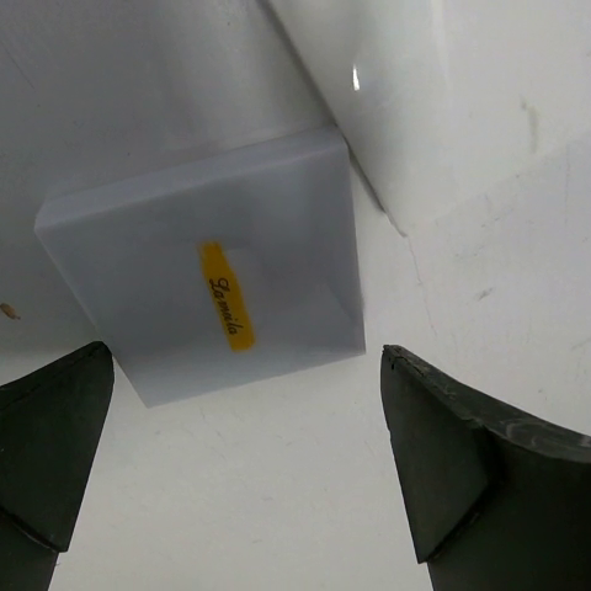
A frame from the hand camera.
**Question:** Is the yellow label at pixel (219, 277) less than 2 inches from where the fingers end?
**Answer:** yes

